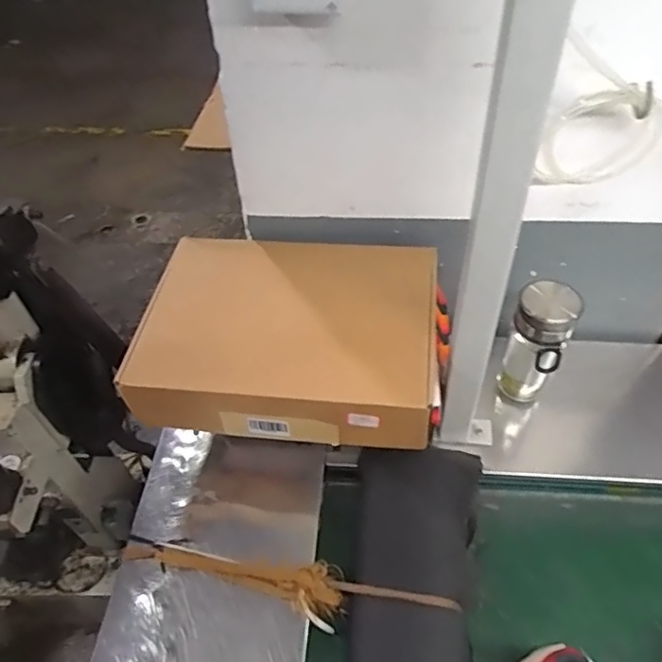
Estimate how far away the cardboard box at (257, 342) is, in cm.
72.0
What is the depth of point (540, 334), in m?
0.74
